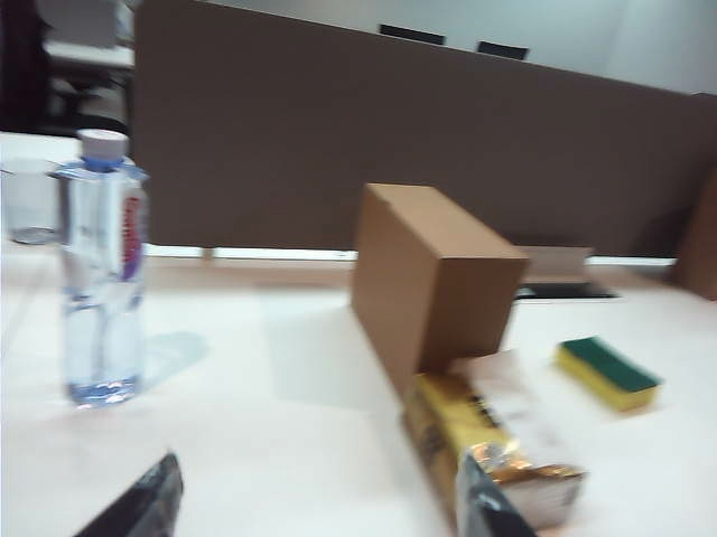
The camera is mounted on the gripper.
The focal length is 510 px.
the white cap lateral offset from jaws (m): left 0.19
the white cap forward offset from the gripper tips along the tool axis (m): 0.30
